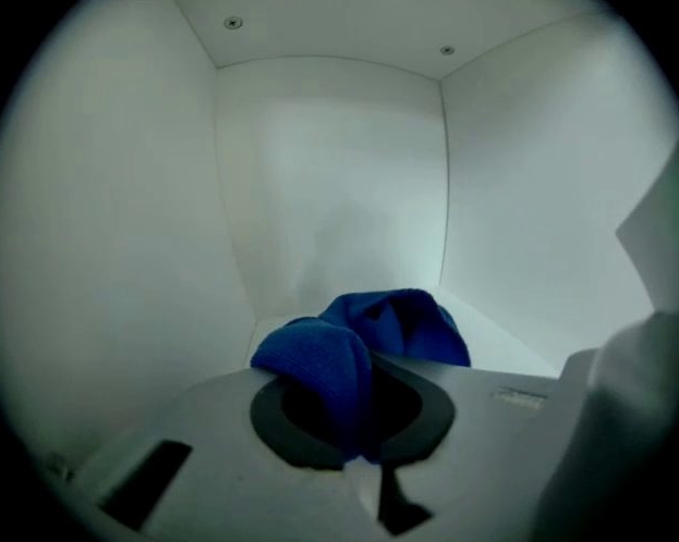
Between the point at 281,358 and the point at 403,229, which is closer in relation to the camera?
the point at 281,358

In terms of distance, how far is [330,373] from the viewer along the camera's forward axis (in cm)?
7.4

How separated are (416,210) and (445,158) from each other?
0.282 ft

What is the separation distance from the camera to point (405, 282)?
228mm

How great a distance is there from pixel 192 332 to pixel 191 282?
35mm

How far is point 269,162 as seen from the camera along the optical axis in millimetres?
138

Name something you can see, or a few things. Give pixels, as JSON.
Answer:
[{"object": "shelf floor", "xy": [512, 345]}, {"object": "cloth", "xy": [363, 333]}]

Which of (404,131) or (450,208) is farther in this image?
(450,208)

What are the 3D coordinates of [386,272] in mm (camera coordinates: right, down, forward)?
(63, 2, 215)

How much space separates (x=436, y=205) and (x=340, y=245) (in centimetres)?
14.0

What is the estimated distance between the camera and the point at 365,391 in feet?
0.265

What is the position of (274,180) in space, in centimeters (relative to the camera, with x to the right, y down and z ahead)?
(-6.6, -9.1, 14.6)

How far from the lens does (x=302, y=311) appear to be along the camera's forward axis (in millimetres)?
213

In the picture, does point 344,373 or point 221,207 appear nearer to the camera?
point 344,373

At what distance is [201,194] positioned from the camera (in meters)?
0.105

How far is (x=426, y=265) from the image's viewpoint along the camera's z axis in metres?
0.224

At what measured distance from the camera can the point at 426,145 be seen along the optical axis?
15.9 cm

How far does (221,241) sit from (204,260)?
36 mm
